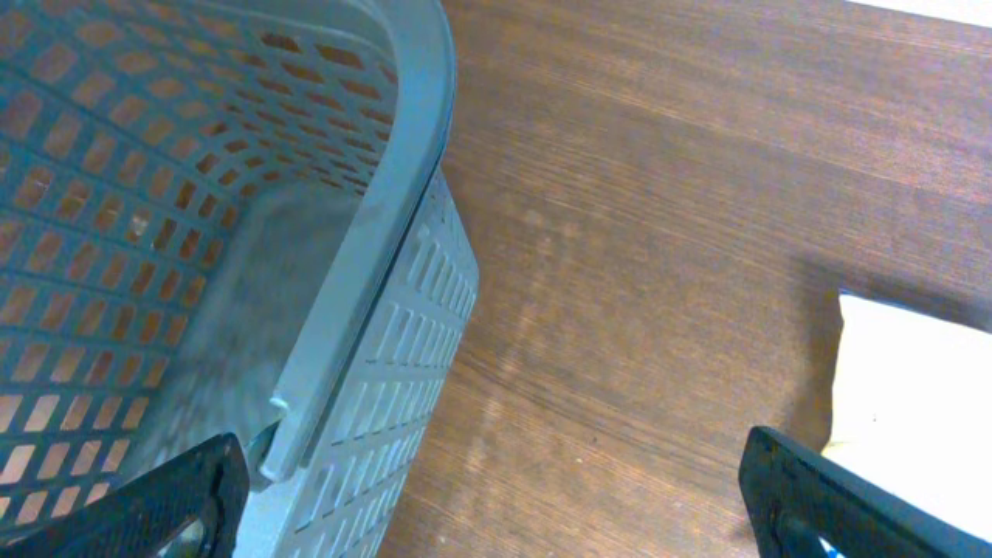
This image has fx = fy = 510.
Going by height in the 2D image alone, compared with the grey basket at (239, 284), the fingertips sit lower.
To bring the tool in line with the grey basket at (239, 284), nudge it left.
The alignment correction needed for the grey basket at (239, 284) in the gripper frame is 23 cm to the left and 12 cm down.
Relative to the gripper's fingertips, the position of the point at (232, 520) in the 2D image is lower.
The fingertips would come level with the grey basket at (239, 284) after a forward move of 32 cm.
